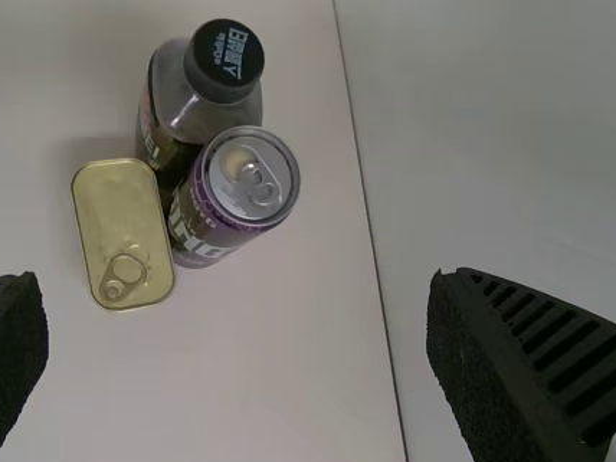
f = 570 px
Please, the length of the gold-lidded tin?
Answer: 3.9 inches
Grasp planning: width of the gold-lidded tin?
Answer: 2.1 inches
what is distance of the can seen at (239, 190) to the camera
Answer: 11.6 inches
